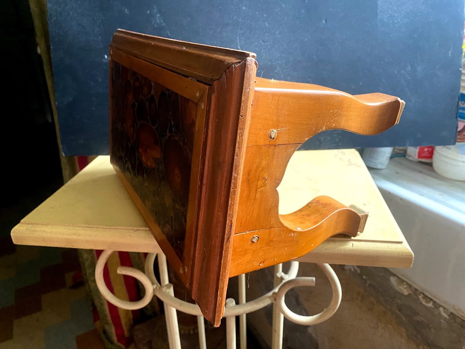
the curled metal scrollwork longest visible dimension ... 28.5 cm
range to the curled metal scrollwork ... 55.9 cm
